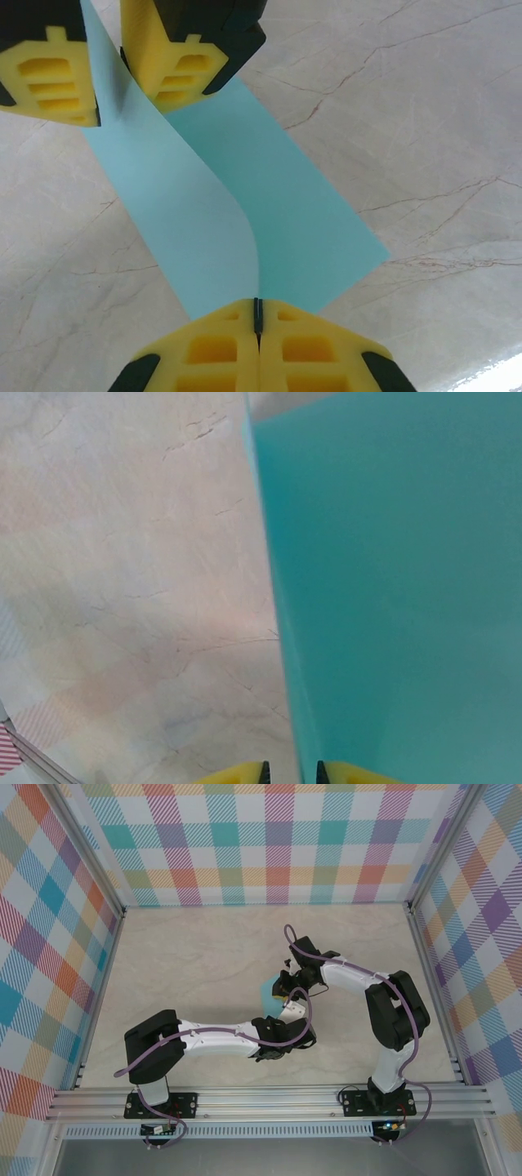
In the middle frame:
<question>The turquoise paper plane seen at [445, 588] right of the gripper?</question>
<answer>Yes</answer>
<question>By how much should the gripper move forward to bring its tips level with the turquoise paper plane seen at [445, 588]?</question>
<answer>3.7 cm</answer>
